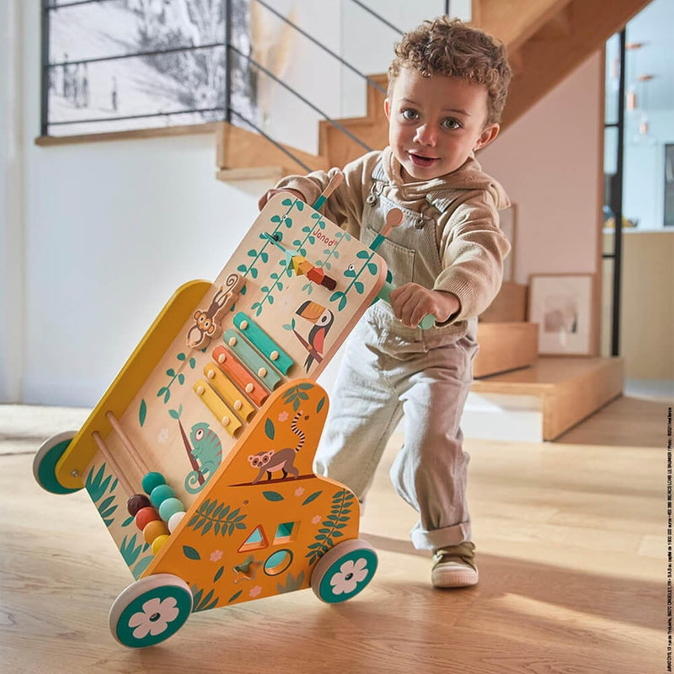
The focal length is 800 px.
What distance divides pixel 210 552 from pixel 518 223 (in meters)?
3.00

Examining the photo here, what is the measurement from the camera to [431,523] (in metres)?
1.13

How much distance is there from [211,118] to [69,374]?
112 centimetres

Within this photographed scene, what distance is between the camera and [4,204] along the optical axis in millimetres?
2723

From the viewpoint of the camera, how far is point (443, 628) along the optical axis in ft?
3.10

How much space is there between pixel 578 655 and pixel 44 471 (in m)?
0.76

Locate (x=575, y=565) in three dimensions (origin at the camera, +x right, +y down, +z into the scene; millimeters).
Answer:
(356, 341, 1189)

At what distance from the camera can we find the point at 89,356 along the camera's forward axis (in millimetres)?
2666

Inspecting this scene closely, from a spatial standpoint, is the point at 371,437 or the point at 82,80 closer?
the point at 371,437

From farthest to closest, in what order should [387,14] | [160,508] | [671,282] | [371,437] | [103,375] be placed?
[671,282] > [387,14] > [103,375] > [371,437] > [160,508]

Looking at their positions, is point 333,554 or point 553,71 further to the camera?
point 553,71

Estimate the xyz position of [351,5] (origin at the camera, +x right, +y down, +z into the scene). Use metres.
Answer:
(0.06, -1.35, 3.25)

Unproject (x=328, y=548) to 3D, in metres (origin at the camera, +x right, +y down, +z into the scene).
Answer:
(-0.01, 0.26, 0.98)

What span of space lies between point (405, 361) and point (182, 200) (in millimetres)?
1528

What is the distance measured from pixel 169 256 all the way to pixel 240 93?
1.01m

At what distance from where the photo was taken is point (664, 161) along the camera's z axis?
22.3ft

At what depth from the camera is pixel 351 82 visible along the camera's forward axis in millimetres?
3270

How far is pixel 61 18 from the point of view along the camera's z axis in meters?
2.86

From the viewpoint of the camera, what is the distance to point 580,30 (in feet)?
10.5

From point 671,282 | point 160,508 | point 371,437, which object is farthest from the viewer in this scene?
point 671,282

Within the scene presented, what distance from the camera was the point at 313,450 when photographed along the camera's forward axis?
0.91 meters

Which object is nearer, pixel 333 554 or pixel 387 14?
pixel 333 554

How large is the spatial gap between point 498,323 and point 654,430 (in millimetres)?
714
